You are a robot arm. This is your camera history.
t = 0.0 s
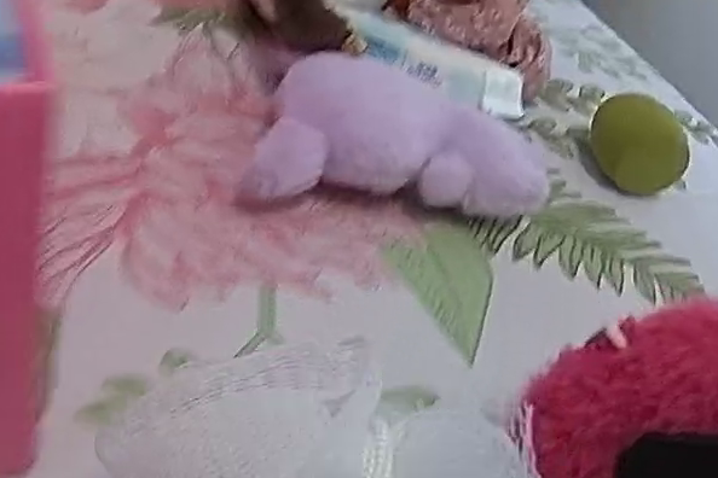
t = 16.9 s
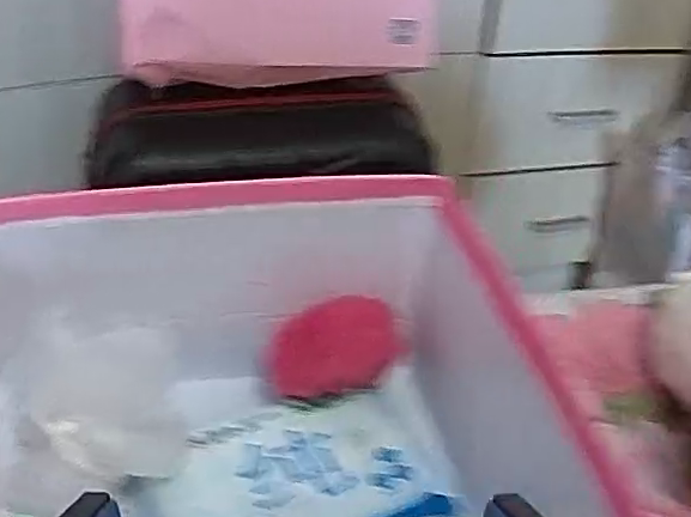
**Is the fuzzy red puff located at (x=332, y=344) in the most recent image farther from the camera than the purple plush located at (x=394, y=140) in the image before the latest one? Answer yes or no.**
yes

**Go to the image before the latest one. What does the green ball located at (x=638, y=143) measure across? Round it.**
approx. 5 cm

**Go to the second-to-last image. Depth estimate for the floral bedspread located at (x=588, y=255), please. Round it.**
approx. 34 cm

